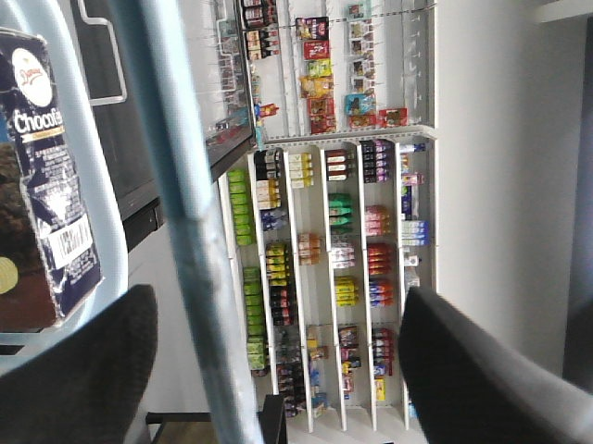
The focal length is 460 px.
- Along the viewing direction, how far away is pixel (89, 127)?
[A] 86 cm [B] 24 cm [C] 13 cm [D] 46 cm
- B
- Is the light blue basket handle at (181, 185) out past 20 cm from the camera?
[A] No [B] Yes
- A
- So how far is the cookies at (42, 185) from pixel (89, 127)?
[A] 6 cm [B] 3 cm
- A
- I need to know if the cookies at (42, 185) is closer than 8 cm to the camera.
[A] Yes [B] No
- B
- Pixel (583, 398) or pixel (132, 334), which one's closer?
[A] pixel (583, 398) [B] pixel (132, 334)
- A
- closer to camera: pixel (62, 192) or pixel (227, 63)?
[A] pixel (227, 63) [B] pixel (62, 192)
- B
- What's nearer the camera in this picture, pixel (154, 74) or pixel (91, 237)?
[A] pixel (154, 74) [B] pixel (91, 237)
- A
